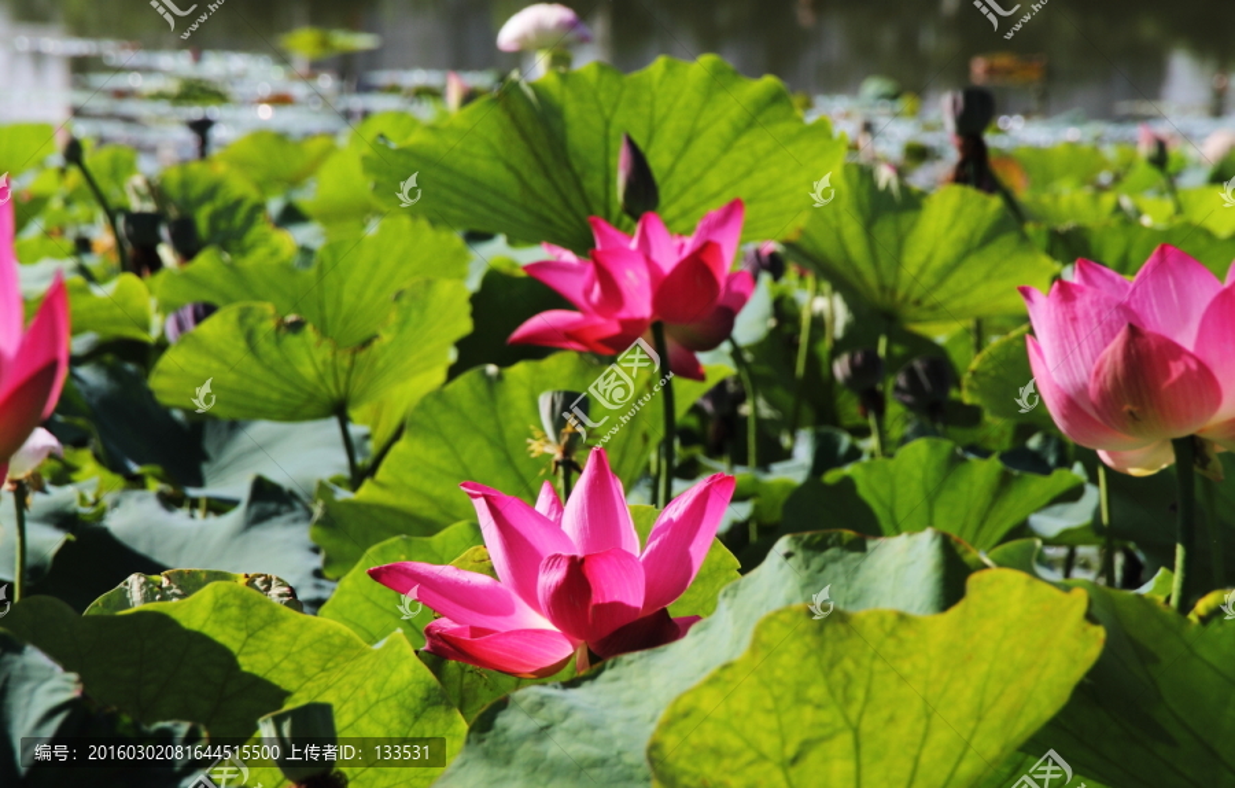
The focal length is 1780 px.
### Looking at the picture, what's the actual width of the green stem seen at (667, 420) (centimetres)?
1 centimeter

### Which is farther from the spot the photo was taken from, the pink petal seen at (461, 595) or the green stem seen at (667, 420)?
the green stem

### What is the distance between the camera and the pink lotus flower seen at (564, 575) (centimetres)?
102 centimeters

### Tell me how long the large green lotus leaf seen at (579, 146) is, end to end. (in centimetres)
45 centimeters

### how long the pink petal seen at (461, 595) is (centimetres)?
11 centimeters

